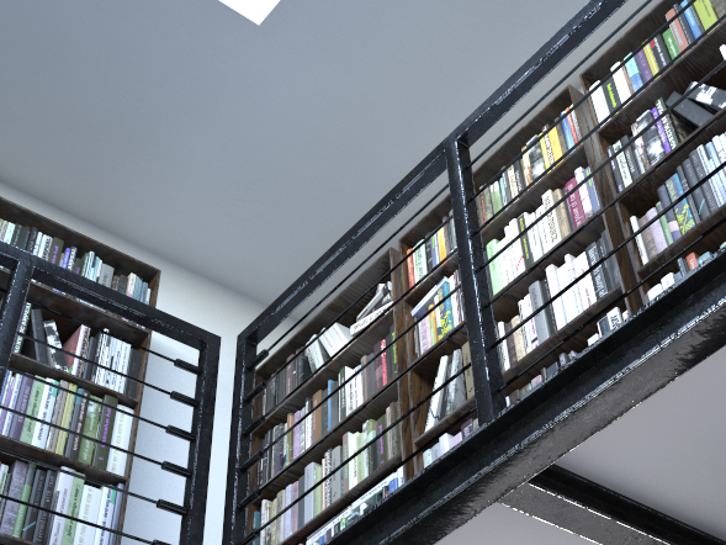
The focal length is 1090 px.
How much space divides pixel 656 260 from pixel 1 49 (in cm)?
228

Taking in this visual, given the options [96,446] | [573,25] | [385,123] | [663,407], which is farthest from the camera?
[385,123]

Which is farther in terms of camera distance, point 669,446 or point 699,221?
point 699,221

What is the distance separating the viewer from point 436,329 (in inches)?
137

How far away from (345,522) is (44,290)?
1196 mm

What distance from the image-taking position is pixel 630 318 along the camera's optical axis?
1712mm

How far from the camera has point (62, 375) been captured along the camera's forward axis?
3426 millimetres

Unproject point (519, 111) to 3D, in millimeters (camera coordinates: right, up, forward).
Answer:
(570, 587, 3936)

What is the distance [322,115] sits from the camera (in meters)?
3.93

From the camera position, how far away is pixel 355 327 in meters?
3.87

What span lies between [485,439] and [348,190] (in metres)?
2.37

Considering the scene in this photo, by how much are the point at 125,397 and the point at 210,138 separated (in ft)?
3.33

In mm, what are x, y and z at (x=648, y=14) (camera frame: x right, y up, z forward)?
(857, 775, 3190)

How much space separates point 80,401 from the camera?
11.2ft

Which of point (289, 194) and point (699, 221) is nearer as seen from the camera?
point (699, 221)

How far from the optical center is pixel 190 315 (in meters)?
4.34

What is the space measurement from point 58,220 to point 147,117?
58 centimetres

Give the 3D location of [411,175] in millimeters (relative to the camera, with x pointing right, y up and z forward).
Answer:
(114, 228, 2569)

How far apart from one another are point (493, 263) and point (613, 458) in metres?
1.43

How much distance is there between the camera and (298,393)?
3997 millimetres

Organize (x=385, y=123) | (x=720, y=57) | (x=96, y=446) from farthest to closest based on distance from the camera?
(x=385, y=123) → (x=96, y=446) → (x=720, y=57)

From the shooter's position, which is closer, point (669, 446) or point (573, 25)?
point (669, 446)

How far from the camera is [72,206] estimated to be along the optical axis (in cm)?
422
